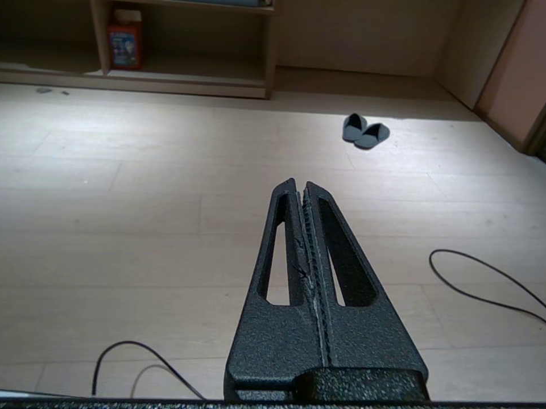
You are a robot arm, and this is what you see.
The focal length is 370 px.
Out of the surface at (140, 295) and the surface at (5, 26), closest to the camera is the surface at (140, 295).
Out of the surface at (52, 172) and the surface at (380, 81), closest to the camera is the surface at (52, 172).
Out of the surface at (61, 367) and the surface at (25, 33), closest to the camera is the surface at (61, 367).
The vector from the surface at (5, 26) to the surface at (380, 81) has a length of 2.2 meters.
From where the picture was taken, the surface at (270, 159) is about 1.5 meters away.
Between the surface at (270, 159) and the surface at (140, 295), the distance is 0.8 meters.
